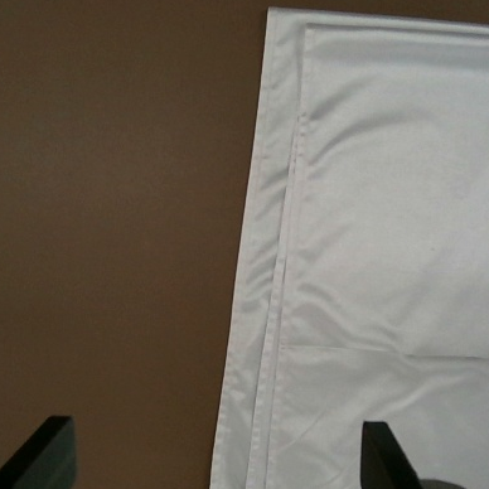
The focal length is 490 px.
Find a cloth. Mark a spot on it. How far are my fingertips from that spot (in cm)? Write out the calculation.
Where the fingertips would meet: pixel (219, 443), depth ≈ 16.4 cm
Cloth: pixel (442, 265), depth ≈ 54.6 cm
Ahead = object depth − fingertip depth = 54.6 − 16.4 = 38.2 cm
Right of the fingertips ≈ 22.7 cm
Down from the fingertips ≈ -5.5 cm
Total distance = √(ahead² + right² + down²) = √(38.2² + 22.7² + (-5.5)²) = 44.8 cm
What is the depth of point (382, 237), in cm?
54.8
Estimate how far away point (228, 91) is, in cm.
54.8
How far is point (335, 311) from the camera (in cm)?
55.8
